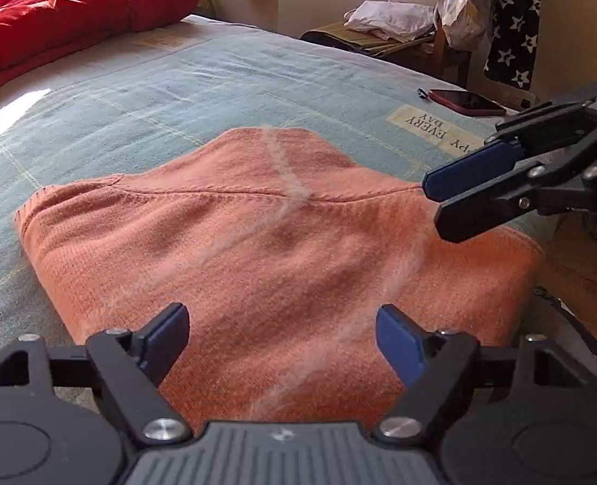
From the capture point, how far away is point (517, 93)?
1.27 metres

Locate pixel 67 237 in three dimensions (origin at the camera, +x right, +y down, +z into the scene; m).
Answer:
(-0.150, -0.001, 0.232)

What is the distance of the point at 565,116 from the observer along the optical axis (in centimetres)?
19.3

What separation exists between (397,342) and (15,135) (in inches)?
20.75

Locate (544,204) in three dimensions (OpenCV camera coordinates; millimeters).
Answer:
(98, -13, 137)

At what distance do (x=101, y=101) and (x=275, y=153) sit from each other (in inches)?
13.02

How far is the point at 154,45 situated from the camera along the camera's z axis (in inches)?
27.16

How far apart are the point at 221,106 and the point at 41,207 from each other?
0.916 ft

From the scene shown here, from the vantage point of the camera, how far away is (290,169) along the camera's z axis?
11.58 inches

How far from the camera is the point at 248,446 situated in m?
0.06

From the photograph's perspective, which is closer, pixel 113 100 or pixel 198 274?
pixel 198 274

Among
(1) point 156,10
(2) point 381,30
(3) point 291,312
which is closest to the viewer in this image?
(3) point 291,312

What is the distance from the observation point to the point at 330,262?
22.5cm

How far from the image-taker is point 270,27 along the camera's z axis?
75.40 inches

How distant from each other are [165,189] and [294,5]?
182.1 centimetres

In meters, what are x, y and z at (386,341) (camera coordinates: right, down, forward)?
(0.029, 0.033, 0.129)

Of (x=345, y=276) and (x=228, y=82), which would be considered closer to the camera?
(x=345, y=276)

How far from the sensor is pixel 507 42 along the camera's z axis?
94.2 cm

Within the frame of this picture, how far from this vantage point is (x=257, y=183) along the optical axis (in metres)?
0.28

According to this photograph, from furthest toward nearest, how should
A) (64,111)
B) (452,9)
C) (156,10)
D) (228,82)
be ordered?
(452,9), (156,10), (228,82), (64,111)

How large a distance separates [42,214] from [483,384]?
28.3cm

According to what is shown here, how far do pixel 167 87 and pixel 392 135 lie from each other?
0.32 meters

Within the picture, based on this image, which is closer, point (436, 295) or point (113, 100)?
point (436, 295)
